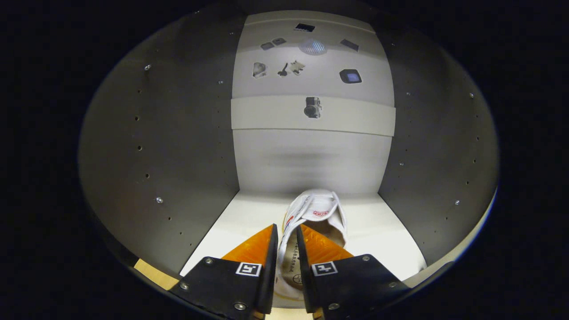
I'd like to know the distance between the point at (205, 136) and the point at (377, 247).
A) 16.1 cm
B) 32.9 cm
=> B) 32.9 cm
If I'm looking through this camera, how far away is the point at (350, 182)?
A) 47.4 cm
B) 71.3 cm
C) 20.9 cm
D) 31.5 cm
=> D) 31.5 cm
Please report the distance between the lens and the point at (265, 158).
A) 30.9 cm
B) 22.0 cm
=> A) 30.9 cm
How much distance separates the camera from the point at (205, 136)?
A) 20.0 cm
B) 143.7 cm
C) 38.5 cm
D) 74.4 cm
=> A) 20.0 cm
